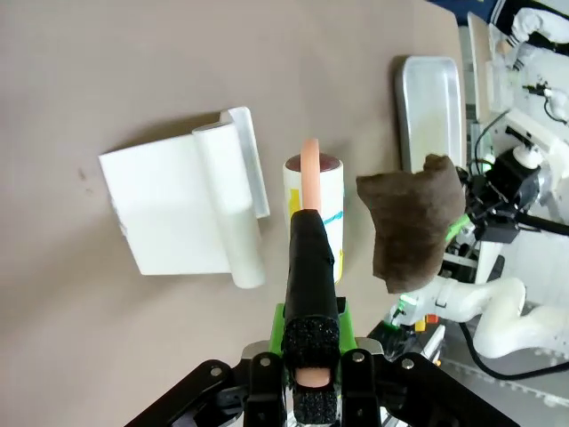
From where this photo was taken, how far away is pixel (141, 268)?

24.3 cm

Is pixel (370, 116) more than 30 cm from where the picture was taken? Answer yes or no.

yes

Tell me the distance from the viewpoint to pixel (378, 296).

55.7 cm

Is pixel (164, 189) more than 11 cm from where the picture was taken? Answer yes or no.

yes

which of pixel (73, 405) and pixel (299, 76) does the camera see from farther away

pixel (299, 76)

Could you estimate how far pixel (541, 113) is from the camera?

204.4 cm

